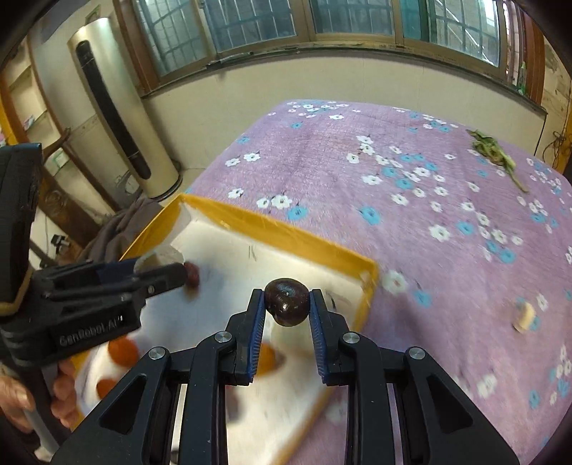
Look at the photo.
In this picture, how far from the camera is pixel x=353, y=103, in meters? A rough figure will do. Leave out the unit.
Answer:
0.42
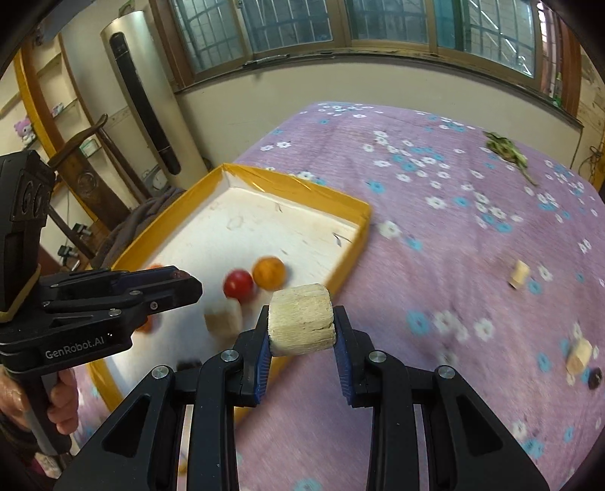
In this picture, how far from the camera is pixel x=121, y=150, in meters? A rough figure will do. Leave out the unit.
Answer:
1.26
